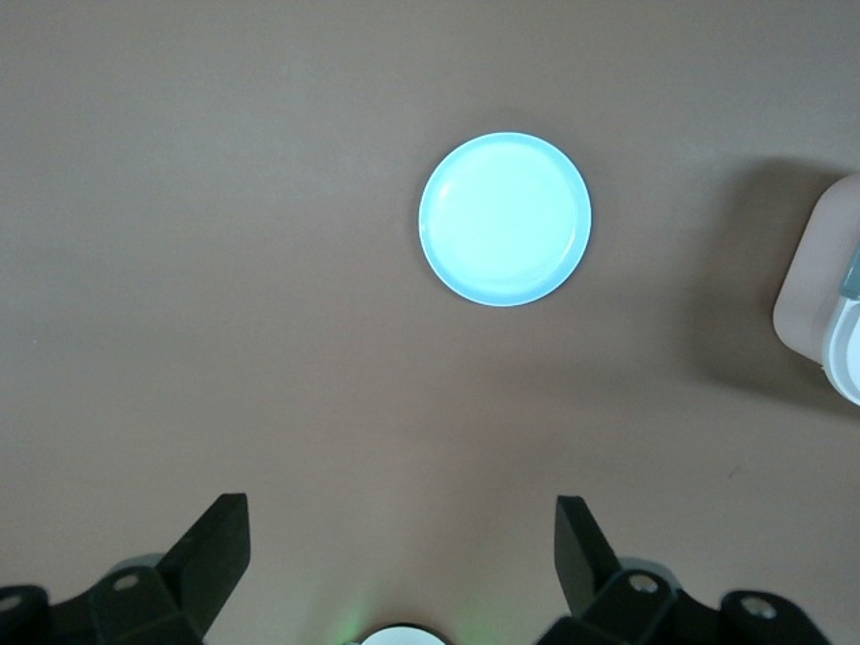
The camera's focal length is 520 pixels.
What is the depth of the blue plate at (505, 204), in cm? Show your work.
True size ≈ 18.5 cm
Edges: (505, 133), (505, 305)
Size in the image = 305 - 133 = 172 px
Distance from the camera = focal length · true size / size in the image = 520 · 18.5 / 172 = 55.9 cm
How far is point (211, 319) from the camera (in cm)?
63.4
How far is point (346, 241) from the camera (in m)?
0.602
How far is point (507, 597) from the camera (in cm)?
68.6
